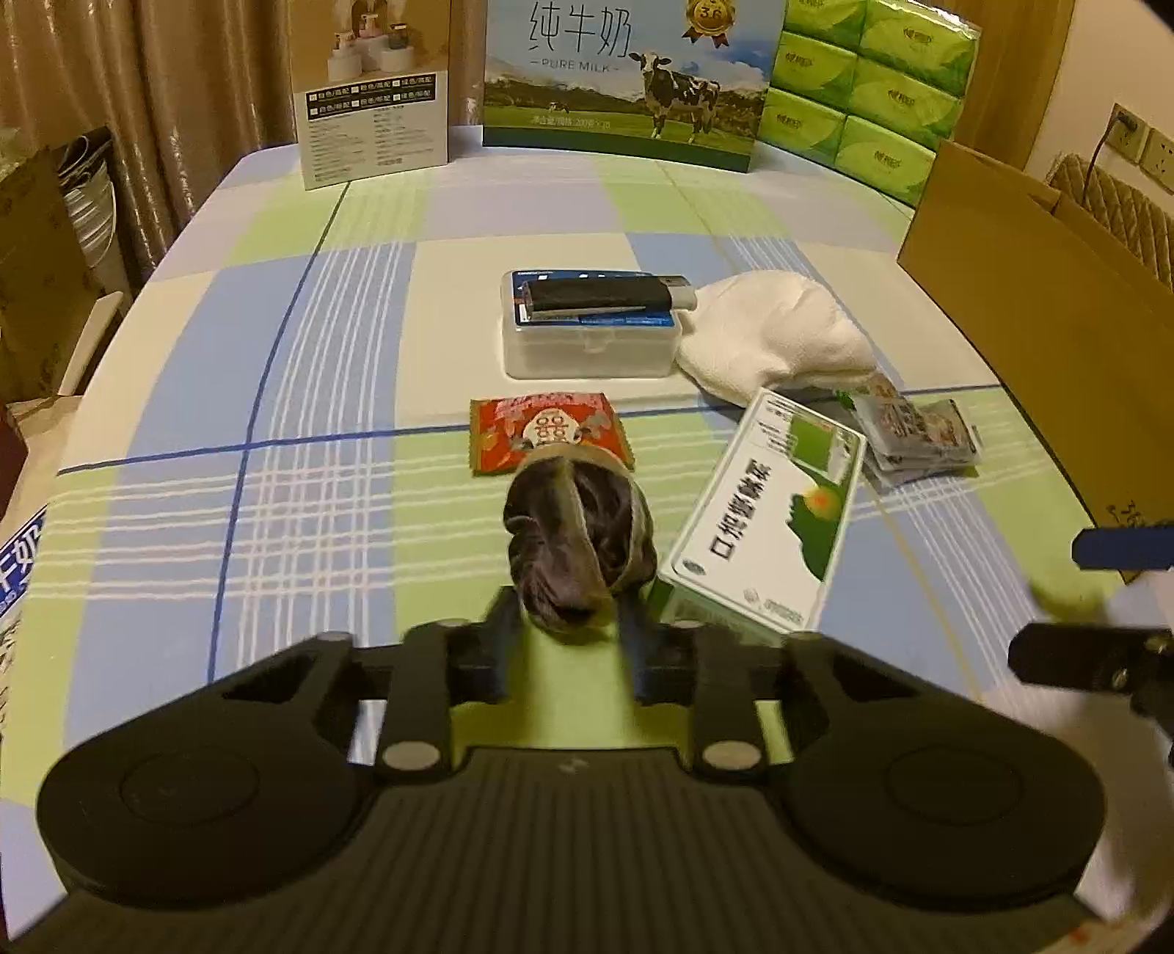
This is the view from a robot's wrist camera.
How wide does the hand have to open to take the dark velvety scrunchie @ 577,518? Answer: 0.041 m
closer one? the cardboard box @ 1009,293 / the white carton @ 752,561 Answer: the white carton
